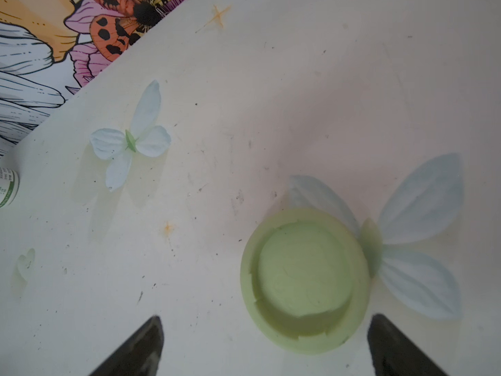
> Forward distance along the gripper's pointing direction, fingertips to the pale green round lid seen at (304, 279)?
4.9 cm.
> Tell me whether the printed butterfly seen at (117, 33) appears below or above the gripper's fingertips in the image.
Above.
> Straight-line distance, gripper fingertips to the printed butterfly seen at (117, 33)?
33.4 cm.
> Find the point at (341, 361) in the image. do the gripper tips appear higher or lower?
Higher.
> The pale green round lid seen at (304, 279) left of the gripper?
No.
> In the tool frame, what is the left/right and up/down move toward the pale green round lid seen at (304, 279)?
Right 2.4 cm, then down 2.6 cm.
